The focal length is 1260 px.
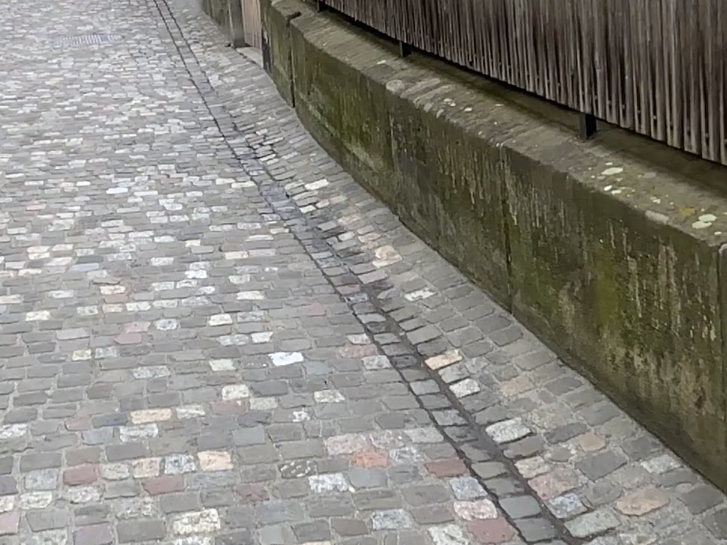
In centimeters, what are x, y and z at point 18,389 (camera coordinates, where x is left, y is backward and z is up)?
(99, -361, -33)

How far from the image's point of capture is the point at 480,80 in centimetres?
428

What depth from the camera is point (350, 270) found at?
4524mm

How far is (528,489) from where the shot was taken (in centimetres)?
299

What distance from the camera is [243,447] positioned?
10.7 ft

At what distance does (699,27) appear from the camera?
283cm

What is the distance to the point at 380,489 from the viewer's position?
9.93 feet

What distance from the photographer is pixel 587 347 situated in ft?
11.2

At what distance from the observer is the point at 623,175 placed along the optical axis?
315 centimetres

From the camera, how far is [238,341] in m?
3.93

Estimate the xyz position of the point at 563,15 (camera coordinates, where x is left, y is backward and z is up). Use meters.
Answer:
(-0.57, -3.54, 0.73)
